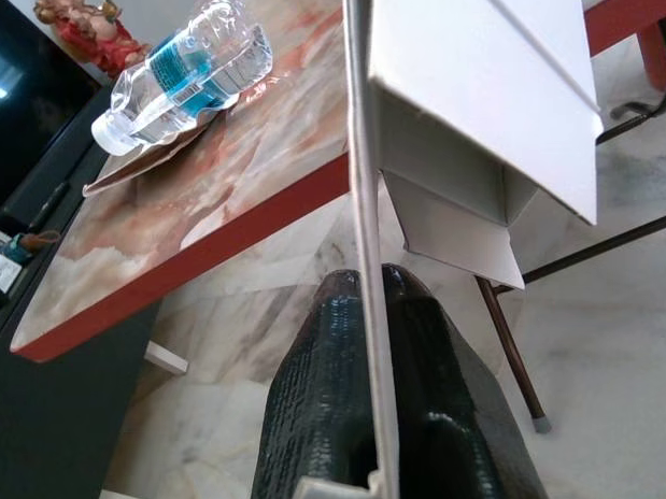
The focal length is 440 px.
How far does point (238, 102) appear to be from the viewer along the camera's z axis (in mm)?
313

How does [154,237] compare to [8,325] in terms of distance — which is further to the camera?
[8,325]

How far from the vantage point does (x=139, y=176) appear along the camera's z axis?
355 millimetres

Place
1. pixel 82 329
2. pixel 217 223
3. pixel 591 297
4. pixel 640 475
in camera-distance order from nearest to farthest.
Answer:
pixel 217 223 → pixel 82 329 → pixel 640 475 → pixel 591 297

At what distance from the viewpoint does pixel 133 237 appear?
0.947ft

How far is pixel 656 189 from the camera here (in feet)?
2.835

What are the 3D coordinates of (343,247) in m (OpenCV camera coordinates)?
(0.033, -0.003, 1.296)

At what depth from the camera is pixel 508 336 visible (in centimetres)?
76.0

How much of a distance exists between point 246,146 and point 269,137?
1.9cm

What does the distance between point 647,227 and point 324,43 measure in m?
0.699

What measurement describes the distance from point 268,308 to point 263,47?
42.15 inches

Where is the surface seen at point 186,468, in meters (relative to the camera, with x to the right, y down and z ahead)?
(-0.376, 0.565, 1.117)

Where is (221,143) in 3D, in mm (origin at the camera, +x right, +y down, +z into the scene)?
(-74, -70, 292)

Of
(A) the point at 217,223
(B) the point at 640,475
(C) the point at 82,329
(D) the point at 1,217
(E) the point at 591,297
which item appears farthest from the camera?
(D) the point at 1,217

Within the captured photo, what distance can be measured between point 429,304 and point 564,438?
798mm

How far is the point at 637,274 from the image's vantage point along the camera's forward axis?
0.818 meters

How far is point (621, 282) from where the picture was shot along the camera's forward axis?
2.709ft

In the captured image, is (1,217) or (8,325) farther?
(1,217)

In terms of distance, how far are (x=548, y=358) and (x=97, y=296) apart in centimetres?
79.1

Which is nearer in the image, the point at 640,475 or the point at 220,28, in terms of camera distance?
the point at 220,28

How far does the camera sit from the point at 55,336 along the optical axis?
0.286 m

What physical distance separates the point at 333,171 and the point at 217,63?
0.154 metres

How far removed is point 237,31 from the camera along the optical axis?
292mm
